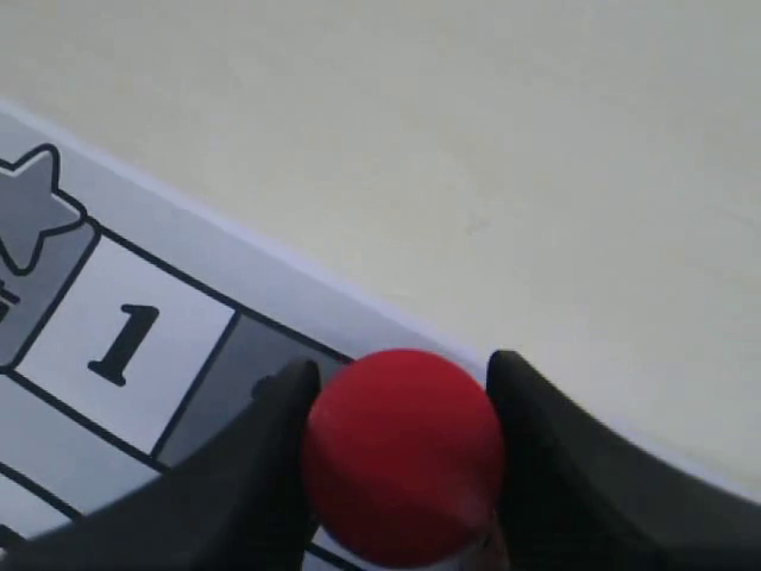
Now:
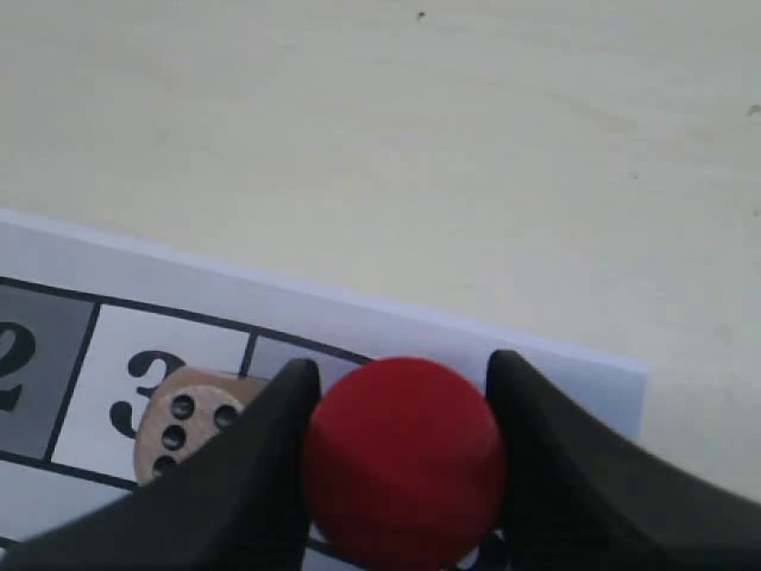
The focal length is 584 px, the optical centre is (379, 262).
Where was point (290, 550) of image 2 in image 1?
on the gripper
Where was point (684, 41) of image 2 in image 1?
out of view
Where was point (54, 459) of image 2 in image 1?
[316, 539]
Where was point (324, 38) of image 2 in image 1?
[663, 166]
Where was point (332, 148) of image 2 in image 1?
[656, 285]
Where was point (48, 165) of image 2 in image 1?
[353, 223]
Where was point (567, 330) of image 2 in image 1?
out of view
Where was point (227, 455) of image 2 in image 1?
on the gripper
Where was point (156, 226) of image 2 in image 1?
[457, 318]
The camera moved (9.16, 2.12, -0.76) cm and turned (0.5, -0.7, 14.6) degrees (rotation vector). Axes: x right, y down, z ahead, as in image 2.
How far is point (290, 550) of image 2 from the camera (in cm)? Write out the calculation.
Match in image 1: it moves with the camera, so can't triangulate
Depth ~ 9.1 cm
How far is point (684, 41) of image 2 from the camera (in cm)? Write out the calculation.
Match in image 1: out of view, so can't triangulate
Depth ~ 16.6 cm
